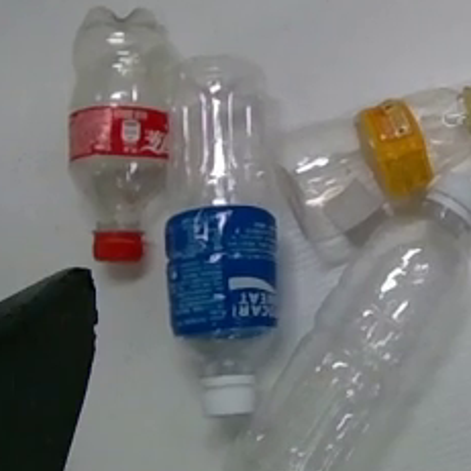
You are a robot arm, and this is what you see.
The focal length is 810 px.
<question>From the image, estimate how long the white-capped bottle at column 223, row 223 really is. Roughly is fine.</question>
<answer>Approx. 8 inches.</answer>
<question>What's the length of the vector from the cap at column 227, row 394 to the white-capped bottle at column 223, row 223? Roughly is fine.</question>
<answer>Approx. 4 inches.</answer>
<question>What is the distance between the camera and the cap at column 227, row 394? Roughly is fine.</question>
<answer>Approx. 17 inches.</answer>
<question>check: width of the white-capped bottle at column 223, row 223 < 1 inch? (yes/no)</question>
<answer>No.</answer>
